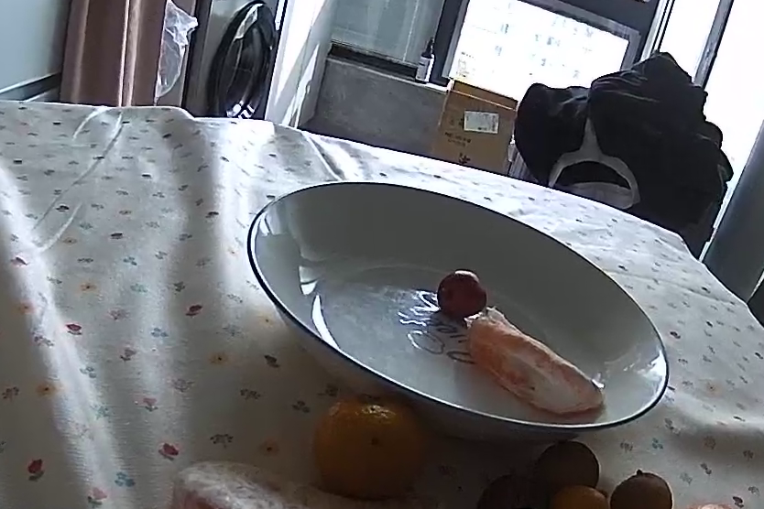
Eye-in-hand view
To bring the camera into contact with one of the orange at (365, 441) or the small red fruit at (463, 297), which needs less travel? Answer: the orange
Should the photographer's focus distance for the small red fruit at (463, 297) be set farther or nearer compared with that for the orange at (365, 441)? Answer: farther
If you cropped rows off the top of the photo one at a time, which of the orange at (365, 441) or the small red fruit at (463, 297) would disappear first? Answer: the small red fruit
